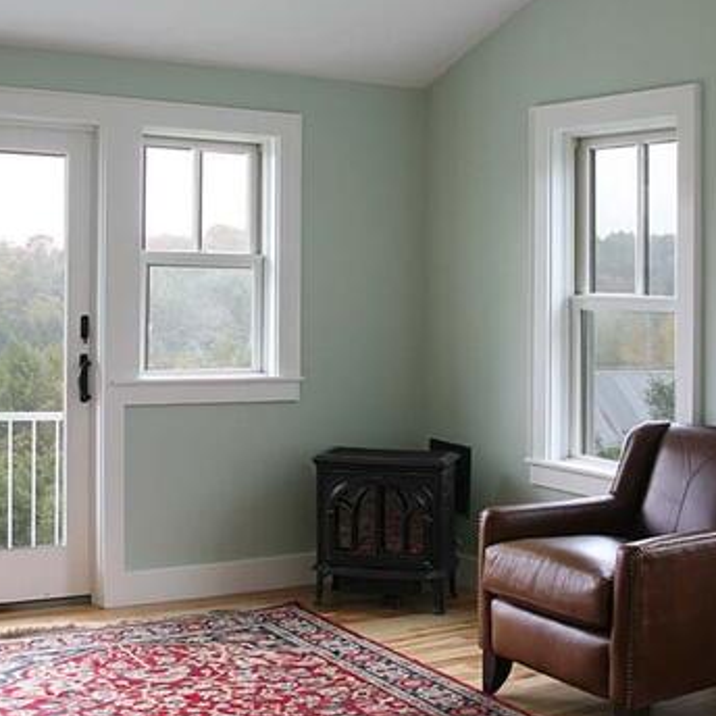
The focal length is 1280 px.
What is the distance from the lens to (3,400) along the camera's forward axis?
204 inches

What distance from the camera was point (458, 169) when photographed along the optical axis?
5718 millimetres

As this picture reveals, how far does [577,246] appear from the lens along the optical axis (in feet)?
17.0

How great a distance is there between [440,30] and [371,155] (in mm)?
696

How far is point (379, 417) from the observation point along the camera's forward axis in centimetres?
590

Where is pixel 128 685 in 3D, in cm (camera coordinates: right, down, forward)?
(-74, 105, 421)

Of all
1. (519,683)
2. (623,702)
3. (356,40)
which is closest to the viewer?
(623,702)

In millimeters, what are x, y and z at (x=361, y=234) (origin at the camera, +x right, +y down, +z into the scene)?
(15, -564, 5811)

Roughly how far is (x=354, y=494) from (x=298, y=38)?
191 cm

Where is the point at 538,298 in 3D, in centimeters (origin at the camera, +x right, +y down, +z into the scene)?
(73, -24, 518)

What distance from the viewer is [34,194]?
5205 millimetres

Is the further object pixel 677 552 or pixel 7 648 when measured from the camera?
pixel 7 648

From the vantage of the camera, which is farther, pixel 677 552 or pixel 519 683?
pixel 519 683

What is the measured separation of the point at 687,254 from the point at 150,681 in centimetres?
233

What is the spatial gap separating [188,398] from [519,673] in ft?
6.03

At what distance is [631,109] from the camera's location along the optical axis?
4.70 metres

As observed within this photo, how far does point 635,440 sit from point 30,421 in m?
2.43

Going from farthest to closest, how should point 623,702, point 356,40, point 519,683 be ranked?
point 356,40 → point 519,683 → point 623,702

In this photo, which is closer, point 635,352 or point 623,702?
point 623,702

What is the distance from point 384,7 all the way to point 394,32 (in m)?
0.22

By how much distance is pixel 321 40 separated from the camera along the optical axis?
17.6 ft

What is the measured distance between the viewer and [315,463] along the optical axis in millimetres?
5363

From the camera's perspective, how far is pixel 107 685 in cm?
421
